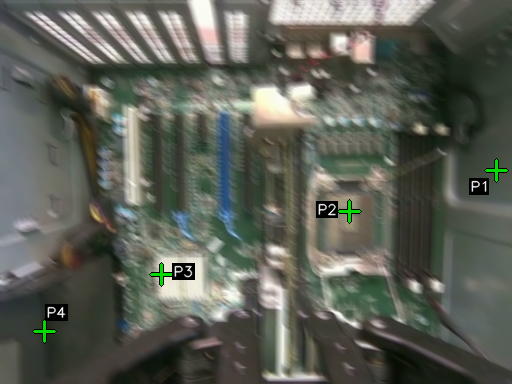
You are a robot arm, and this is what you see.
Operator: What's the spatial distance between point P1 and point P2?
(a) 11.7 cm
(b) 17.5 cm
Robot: (a) 11.7 cm
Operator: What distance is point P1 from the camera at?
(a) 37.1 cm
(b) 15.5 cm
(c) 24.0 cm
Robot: (c) 24.0 cm
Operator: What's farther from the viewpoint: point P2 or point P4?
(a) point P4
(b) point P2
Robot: (b) point P2
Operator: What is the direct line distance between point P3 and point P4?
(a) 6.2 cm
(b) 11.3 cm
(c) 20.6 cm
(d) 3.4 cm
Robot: (b) 11.3 cm
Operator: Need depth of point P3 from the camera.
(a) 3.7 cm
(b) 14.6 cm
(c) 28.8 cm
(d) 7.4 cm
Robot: (c) 28.8 cm
